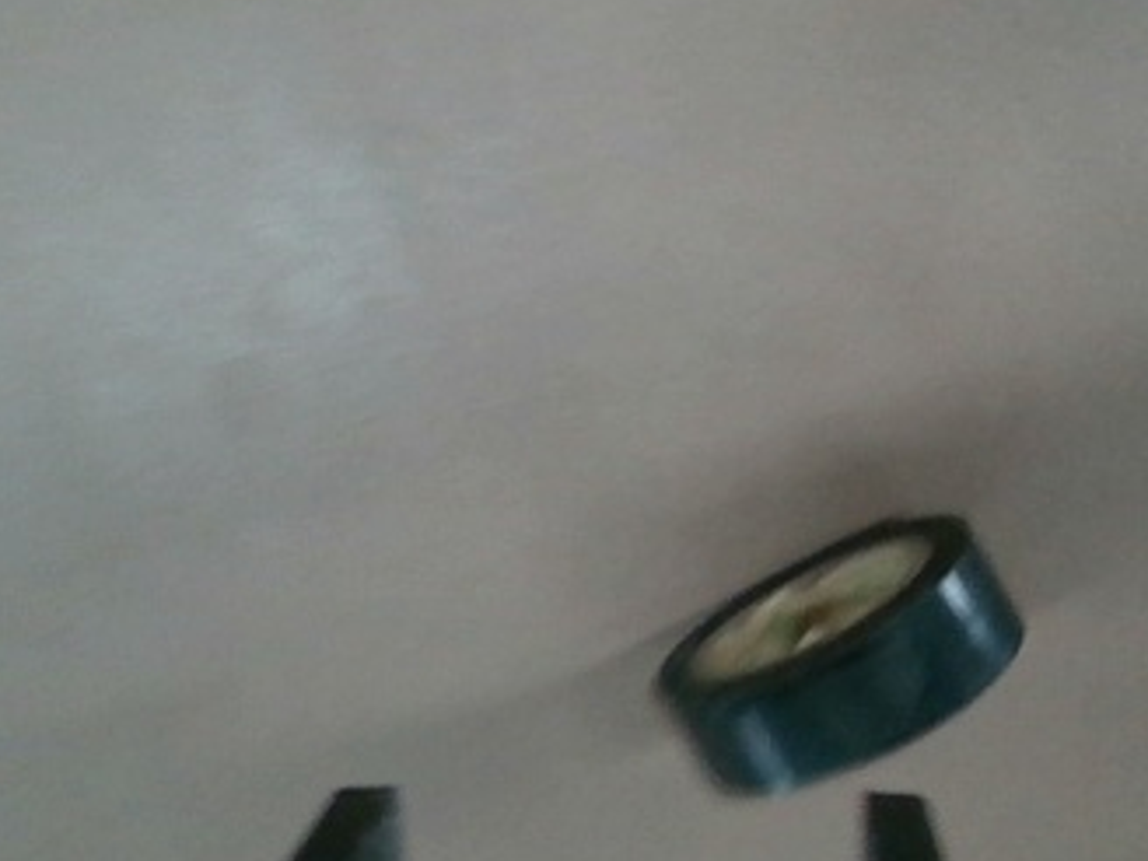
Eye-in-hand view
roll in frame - Y
